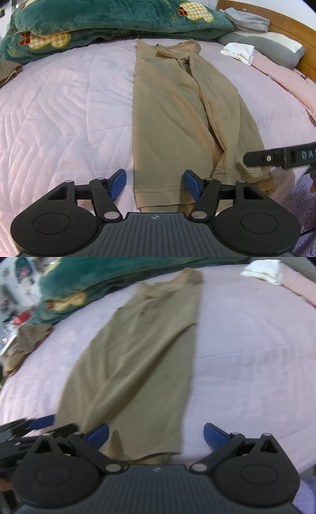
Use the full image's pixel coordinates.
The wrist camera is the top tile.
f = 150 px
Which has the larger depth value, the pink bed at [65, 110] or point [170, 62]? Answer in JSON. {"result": "point [170, 62]"}
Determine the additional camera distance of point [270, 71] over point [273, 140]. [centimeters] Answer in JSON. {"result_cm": 28.1}
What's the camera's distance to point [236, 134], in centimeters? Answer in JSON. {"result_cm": 18.9}
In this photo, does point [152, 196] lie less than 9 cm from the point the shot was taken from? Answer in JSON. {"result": false}
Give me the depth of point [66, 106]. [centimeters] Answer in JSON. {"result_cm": 22.5}
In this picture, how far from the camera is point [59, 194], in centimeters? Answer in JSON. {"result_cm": 7.4}
